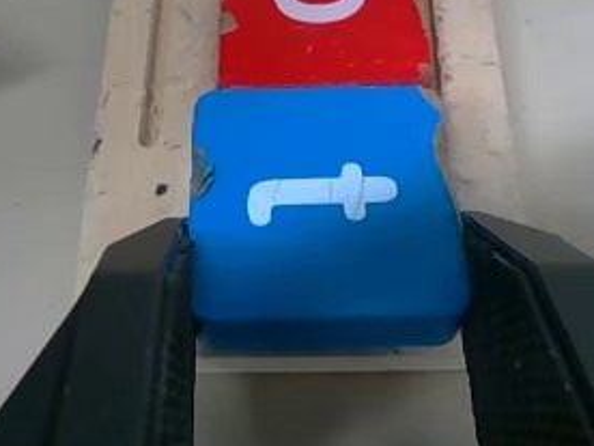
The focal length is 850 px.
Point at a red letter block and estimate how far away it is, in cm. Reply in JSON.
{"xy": [319, 5], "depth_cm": 12.6}
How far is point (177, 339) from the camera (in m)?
0.076
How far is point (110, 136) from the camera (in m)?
0.128
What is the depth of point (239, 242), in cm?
9.3
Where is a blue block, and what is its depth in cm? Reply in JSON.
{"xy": [304, 266], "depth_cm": 9.1}
